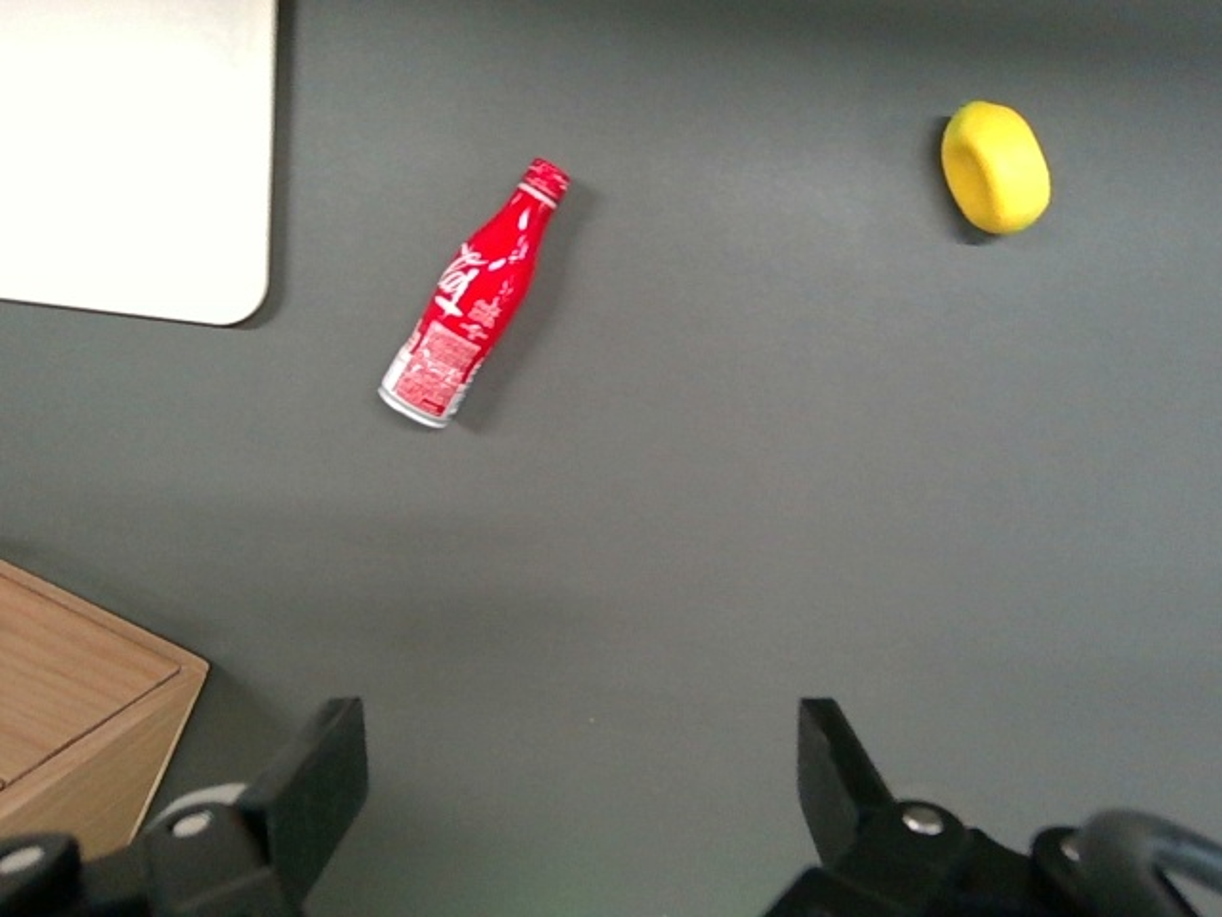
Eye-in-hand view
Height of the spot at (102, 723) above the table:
3.9 inches
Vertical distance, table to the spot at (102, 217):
0.0 inches
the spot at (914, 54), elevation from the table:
0.0 inches
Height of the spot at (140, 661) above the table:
1.6 inches
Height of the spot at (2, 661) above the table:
3.3 inches
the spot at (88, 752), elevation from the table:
4.8 inches
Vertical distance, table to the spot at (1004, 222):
1.2 inches
